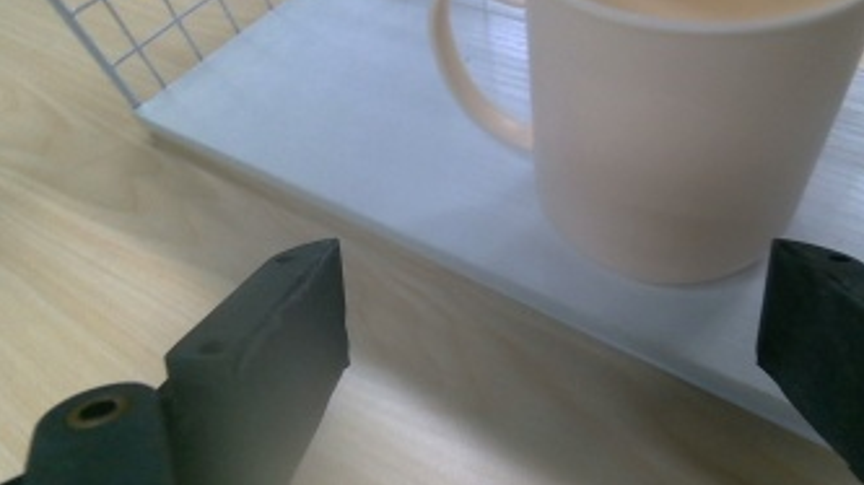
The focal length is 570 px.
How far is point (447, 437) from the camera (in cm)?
17.2
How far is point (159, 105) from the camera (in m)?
0.269
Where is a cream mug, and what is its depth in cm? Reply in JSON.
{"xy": [655, 47], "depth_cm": 11.4}
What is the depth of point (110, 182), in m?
0.263
